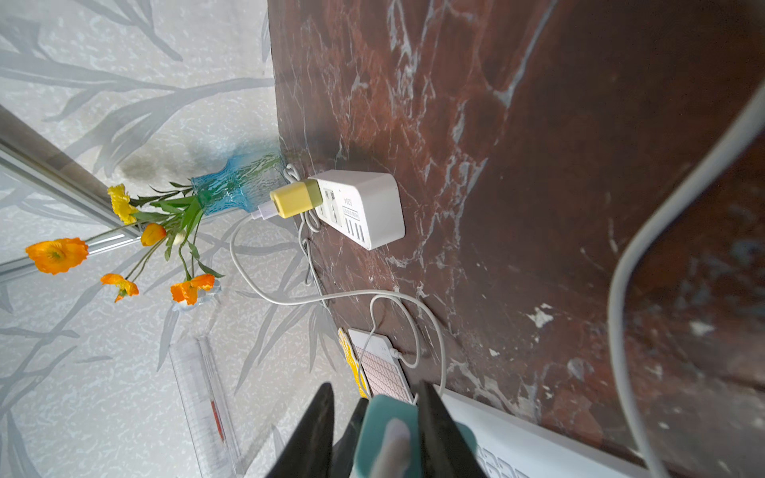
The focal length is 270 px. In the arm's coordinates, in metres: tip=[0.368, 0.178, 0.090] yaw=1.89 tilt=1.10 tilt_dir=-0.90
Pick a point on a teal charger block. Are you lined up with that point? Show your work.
Teal charger block: at (386, 409)
Where the gripper would land if lowered vertically: (534, 295)
Offset right in the image ~ 0.004 m
Offset up in the image ~ -0.008 m
Image right, in the arm's axes = (cos(yaw), sin(yaw)) = (cos(1.89), sin(1.89)) = (-0.314, 0.949)
Image up, in the arm's axes = (-sin(yaw), cos(yaw)) = (-0.949, -0.314)
Move = offset right * image right + offset up * image up = 0.004 * (-0.314, 0.949) + (-0.008) * (-0.949, -0.314) = (0.006, 0.006) m
Target = tip + move = (0.368, 0.178) + (0.006, 0.006) = (0.374, 0.184) m
Distance to move = sqrt(0.006**2 + 0.006**2) = 0.008 m
Lined up (within 0.02 m)? 0.008 < 0.02, so yes
